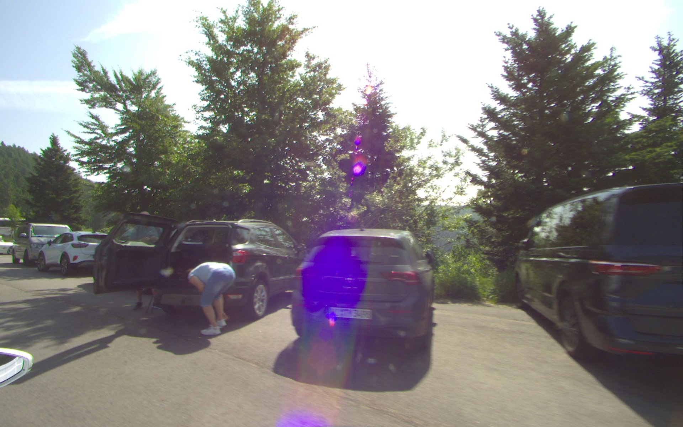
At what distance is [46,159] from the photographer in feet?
122

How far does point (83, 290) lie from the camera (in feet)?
28.3

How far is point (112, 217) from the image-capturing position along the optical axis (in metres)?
16.2

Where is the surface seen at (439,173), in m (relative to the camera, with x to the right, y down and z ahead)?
(2.97, -1.36, 10.64)

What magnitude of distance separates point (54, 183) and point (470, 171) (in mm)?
42706

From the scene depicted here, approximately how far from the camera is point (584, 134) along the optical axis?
9.43 metres

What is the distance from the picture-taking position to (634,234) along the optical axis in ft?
10.8

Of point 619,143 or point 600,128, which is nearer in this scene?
point 600,128

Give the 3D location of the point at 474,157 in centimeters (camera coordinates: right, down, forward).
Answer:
(470, -215, 1238)

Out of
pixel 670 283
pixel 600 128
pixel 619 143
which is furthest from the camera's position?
pixel 619 143

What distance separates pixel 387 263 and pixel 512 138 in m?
10.4

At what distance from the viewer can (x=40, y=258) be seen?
15550 mm

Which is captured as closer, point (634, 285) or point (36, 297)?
point (634, 285)

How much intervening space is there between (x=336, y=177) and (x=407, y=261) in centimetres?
788

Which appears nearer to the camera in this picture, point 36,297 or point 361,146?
point 36,297

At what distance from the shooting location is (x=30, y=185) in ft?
123

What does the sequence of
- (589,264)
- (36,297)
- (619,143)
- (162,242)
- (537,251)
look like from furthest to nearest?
(619,143), (36,297), (537,251), (162,242), (589,264)

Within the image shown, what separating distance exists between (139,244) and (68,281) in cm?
716

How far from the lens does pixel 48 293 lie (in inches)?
313

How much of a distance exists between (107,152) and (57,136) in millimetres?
30472

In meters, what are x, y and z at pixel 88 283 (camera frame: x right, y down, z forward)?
(-7.33, 1.75, 10.08)

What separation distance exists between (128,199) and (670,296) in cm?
1864

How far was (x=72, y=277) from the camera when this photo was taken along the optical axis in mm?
11548
